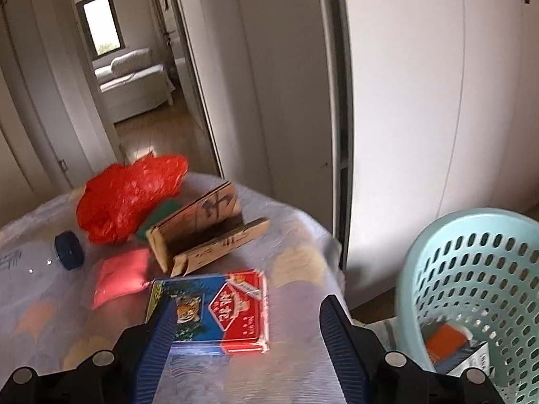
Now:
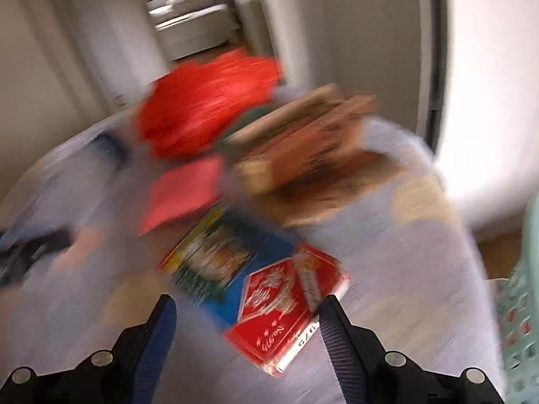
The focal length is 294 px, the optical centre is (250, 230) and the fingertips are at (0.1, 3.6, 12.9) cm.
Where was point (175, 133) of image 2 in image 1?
[107, 225]
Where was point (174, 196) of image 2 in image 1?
[110, 278]
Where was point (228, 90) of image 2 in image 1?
[147, 187]
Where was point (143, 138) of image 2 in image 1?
[81, 229]
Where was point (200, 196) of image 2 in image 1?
[136, 276]
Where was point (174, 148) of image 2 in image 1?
[107, 237]
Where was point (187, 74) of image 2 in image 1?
[114, 174]
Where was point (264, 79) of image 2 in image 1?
[173, 176]
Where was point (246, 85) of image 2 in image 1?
[160, 182]
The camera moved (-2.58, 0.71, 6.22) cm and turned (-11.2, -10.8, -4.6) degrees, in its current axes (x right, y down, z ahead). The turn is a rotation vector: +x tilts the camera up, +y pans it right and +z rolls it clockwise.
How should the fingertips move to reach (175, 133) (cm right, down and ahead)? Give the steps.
Match in image 1: (107, 225)
Lens distortion: too large to triangulate
Estimated depth ~ 21.1 cm
Right of the camera ~ -5.7 cm
Down from the camera ~ -7.5 cm
From the fingertips = (right, down, depth) - fingertips = (-5.7, -7.5, 21.1) - (0.1, 3.6, 12.9) = (-5.8, -11.1, 8.2) cm
Between the fingers? no
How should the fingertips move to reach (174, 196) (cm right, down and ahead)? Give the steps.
Match in image 1: (110, 278)
Lens distortion: too large to triangulate
Estimated depth ~ 18.4 cm
Right of the camera ~ -4.9 cm
Down from the camera ~ -2.2 cm
From the fingertips = (right, down, depth) - fingertips = (-4.9, -2.2, 18.4) - (0.1, 3.6, 12.9) = (-5.0, -5.8, 5.5) cm
Between the fingers? no
